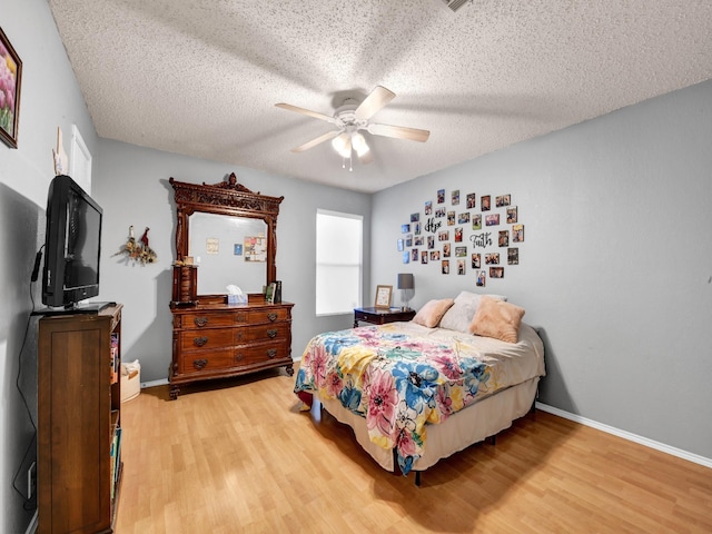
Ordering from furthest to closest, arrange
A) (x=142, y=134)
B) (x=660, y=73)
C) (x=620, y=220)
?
(x=142, y=134) → (x=620, y=220) → (x=660, y=73)

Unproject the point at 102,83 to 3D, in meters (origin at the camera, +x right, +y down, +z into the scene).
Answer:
(-1.86, -1.34, 2.25)

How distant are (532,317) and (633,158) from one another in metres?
1.58

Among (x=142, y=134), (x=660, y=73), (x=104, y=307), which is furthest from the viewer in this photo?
(x=142, y=134)

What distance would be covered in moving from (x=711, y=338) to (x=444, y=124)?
8.30 feet

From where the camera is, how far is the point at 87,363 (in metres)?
1.37

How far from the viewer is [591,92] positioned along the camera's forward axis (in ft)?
7.57

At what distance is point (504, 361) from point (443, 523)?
125cm

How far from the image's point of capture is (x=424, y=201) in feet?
14.0

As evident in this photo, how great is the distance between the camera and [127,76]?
217cm

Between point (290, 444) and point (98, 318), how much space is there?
1.58m

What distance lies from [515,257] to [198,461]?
10.8ft

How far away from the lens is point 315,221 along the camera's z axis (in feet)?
15.1

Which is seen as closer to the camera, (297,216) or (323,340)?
(323,340)

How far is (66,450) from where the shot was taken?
1.34 meters

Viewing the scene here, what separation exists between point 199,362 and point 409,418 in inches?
93.8

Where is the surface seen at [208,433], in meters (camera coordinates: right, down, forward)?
(-1.18, 1.33, 2.45)

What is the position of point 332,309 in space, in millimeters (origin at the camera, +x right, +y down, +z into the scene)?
(-382, 684, 4898)

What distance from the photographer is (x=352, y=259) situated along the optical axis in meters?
5.13

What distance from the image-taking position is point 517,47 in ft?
6.03

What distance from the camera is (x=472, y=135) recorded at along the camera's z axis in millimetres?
3033

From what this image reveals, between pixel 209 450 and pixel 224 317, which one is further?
pixel 224 317

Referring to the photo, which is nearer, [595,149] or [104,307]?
[104,307]
